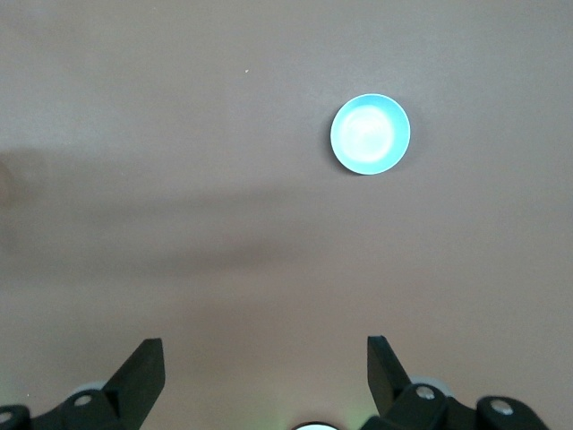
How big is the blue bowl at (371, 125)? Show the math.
True size ≈ 12.3 cm
Edge pixels: (370, 94), (370, 174)
Size in the image = 174 - 94 = 80 px
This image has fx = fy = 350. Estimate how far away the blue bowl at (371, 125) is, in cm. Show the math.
Distance = focal length * true size / size in the image = 350 * 12.3 / 80 = 53.8 cm
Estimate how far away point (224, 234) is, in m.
0.615
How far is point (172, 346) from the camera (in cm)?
67.0
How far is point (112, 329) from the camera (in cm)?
67.0
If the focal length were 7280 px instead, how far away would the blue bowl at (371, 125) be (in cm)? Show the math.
Distance = focal length * true size / size in the image = 7280 * 12.3 / 80 = 1119.3 cm
